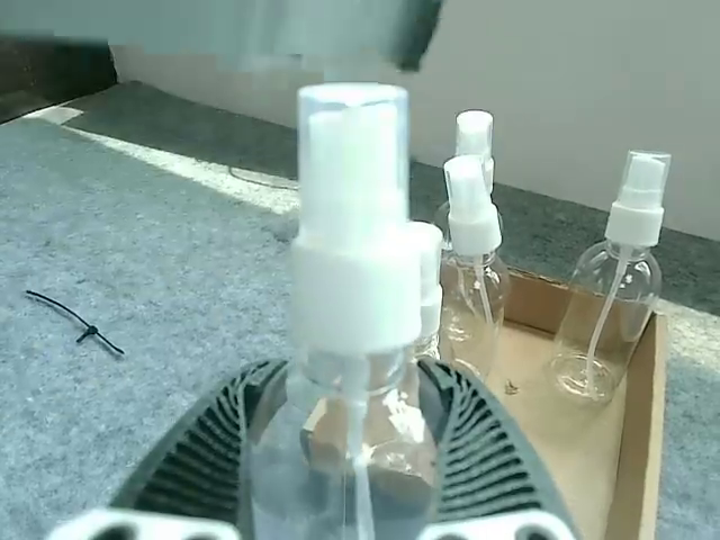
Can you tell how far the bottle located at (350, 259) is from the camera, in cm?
It's roughly 8.5 cm from the lens.
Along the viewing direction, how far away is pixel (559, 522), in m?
It's 0.074 m away.
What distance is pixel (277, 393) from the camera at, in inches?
About 4.1 in from the camera.
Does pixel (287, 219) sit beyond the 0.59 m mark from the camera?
no
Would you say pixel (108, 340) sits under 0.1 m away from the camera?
no
